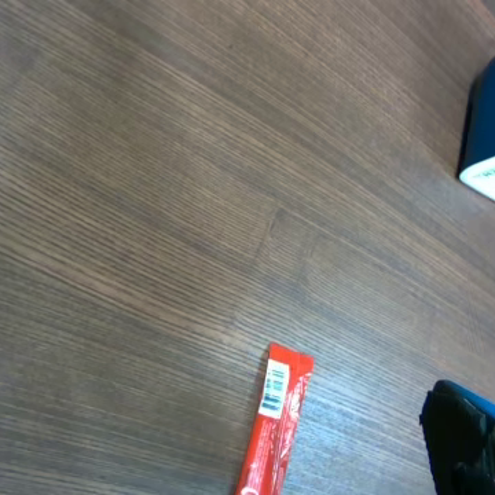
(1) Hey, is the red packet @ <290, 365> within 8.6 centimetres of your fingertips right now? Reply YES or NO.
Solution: NO
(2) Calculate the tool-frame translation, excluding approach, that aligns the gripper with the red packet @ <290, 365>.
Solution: right 5.5 centimetres / down 11.9 centimetres
